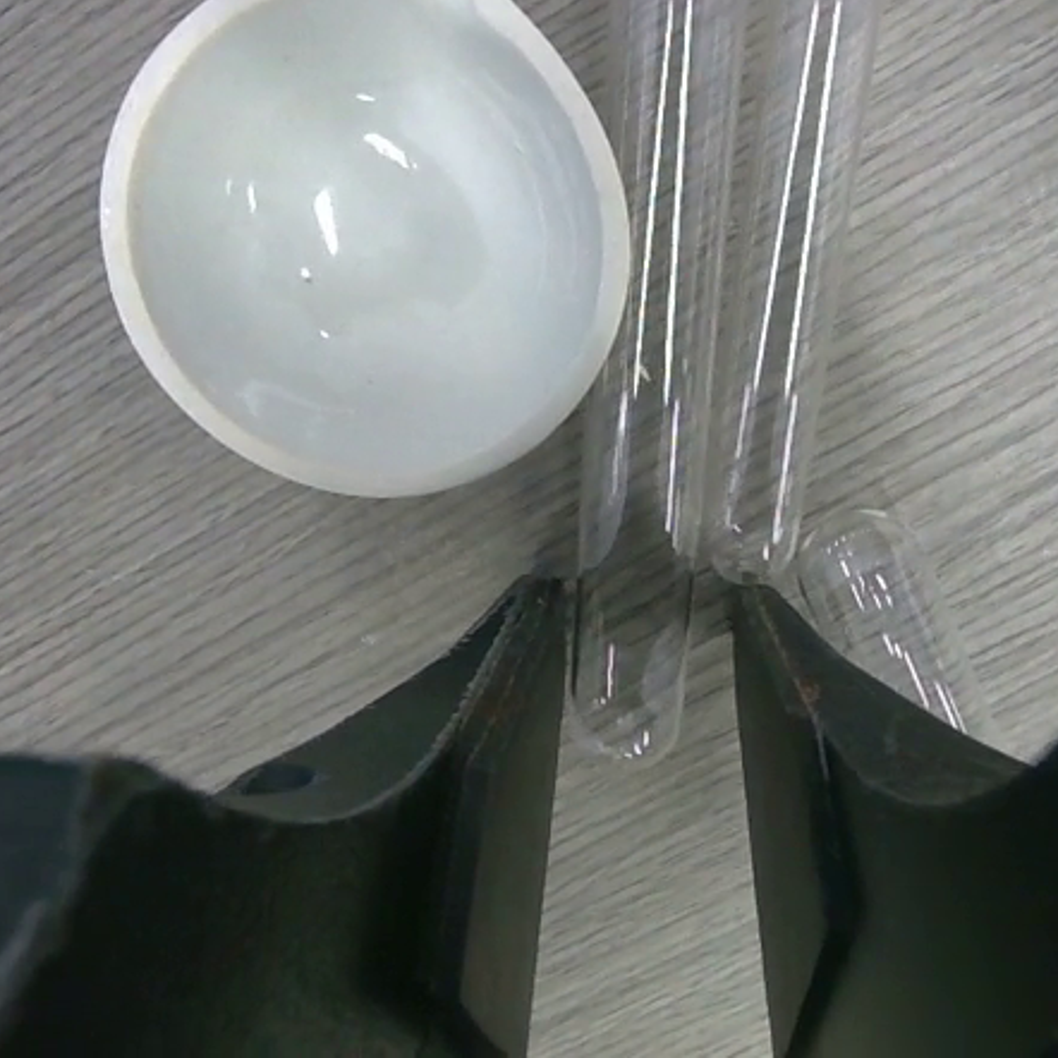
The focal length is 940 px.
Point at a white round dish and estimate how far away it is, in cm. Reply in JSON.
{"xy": [365, 214], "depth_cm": 12.6}
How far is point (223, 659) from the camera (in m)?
0.155
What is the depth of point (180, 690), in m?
0.157
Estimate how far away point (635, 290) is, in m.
0.138
